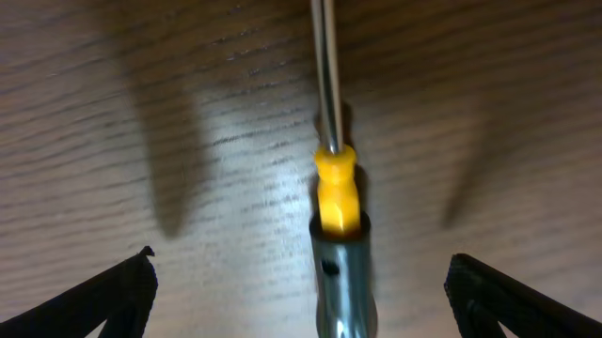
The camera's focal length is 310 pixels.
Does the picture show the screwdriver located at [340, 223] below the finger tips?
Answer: No.
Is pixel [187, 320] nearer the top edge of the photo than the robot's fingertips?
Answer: No.
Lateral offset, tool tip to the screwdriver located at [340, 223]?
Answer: The left/right gap between the gripper fingers and the screwdriver located at [340, 223] measures 12 millimetres right.
